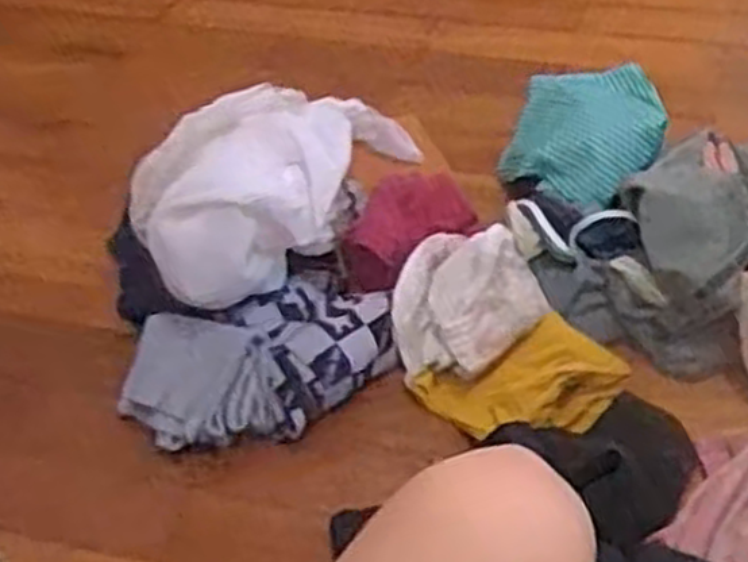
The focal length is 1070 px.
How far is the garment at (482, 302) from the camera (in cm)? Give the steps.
Edge pixels: (392, 310), (553, 310)
Real size ≈ 17.1 cm
Apparent size = 553 − 392 = 161 px
Distance = focal length × real size ÷ apparent size = 1070 × 17.1 ÷ 161 = 113.6 cm
